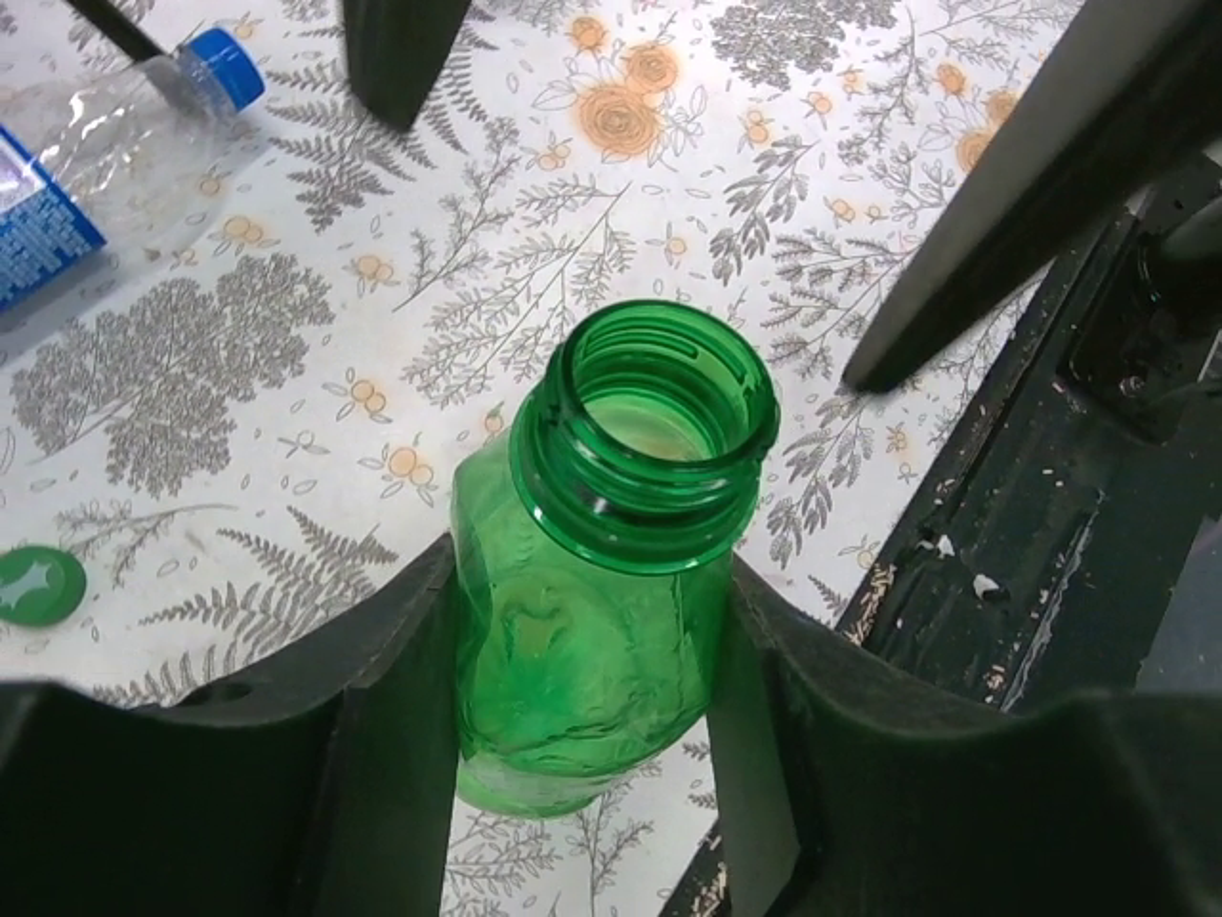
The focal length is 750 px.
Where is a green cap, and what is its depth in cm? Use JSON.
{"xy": [41, 577], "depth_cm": 27.2}
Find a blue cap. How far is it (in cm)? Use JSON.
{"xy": [214, 46], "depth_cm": 30.4}
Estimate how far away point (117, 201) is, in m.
0.326
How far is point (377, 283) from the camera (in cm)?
34.0
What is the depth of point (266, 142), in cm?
34.8
